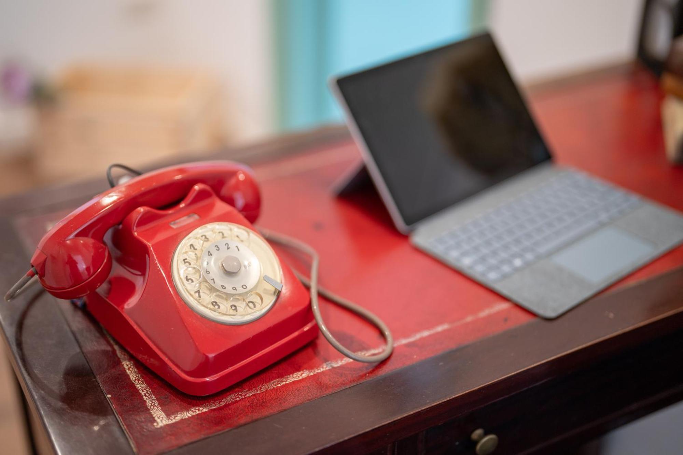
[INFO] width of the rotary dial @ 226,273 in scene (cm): 8.0
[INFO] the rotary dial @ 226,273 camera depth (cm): 74.5
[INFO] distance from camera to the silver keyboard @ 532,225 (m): 0.913
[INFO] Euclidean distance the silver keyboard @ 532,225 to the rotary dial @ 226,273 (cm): 30.5
